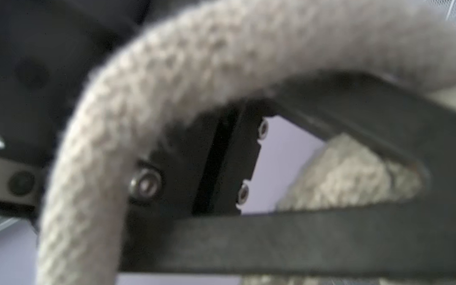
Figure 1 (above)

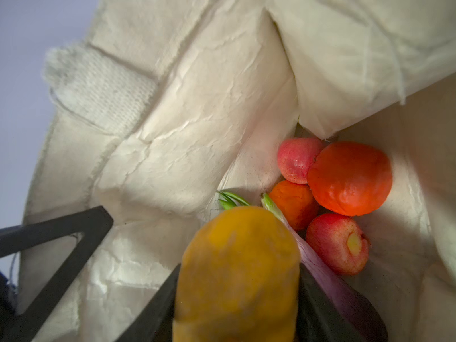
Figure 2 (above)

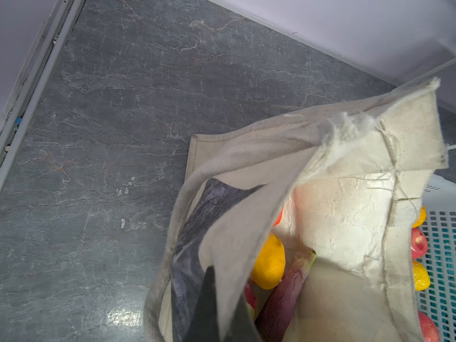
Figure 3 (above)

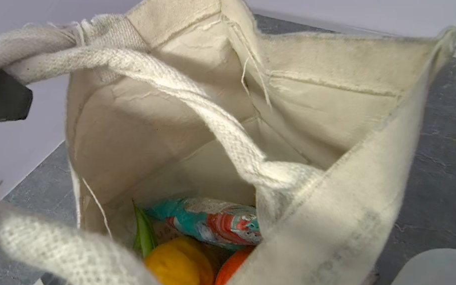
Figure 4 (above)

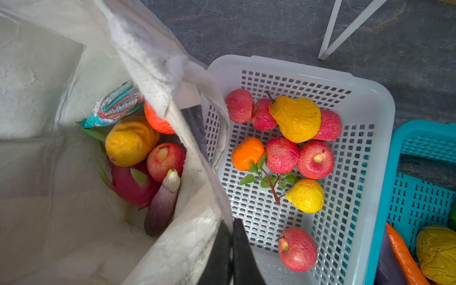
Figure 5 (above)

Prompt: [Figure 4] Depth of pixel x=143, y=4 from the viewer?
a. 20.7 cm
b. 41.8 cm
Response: a

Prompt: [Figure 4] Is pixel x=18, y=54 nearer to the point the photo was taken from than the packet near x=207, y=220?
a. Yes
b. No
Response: a

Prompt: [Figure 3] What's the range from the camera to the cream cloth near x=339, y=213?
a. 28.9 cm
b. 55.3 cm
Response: a

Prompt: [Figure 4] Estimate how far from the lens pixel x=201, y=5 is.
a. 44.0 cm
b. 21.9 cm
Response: b

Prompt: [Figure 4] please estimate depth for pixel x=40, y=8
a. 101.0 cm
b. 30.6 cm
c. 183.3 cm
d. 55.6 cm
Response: d

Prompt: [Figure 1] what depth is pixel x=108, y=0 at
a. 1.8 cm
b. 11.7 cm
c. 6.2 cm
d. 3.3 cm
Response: c

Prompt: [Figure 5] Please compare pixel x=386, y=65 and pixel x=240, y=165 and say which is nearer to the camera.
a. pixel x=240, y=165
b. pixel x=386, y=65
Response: a

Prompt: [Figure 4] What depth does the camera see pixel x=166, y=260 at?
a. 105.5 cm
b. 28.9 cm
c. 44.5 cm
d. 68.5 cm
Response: b

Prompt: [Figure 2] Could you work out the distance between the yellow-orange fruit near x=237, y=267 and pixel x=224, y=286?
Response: 0.8 cm

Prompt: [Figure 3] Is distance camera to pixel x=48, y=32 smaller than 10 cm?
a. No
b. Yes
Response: a

